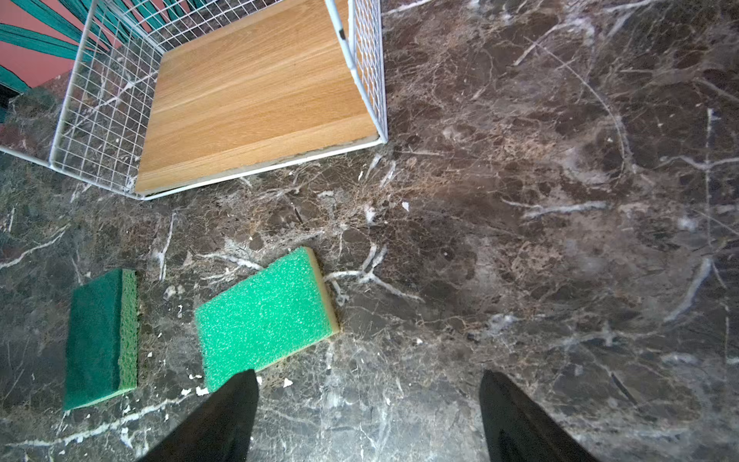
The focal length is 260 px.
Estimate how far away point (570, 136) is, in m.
0.185
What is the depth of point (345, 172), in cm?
23.6
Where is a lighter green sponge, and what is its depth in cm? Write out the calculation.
Location: (266, 316)
Opposite edges: (200, 346), (326, 286)
Size in the image = √((326 - 200)² + (346 - 286)²) = 140 px
True size ≈ 12.0 cm
Distance from the camera = focal length · true size / size in the image = 260 · 12.0 / 140 = 22.3 cm
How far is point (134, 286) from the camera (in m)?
0.288
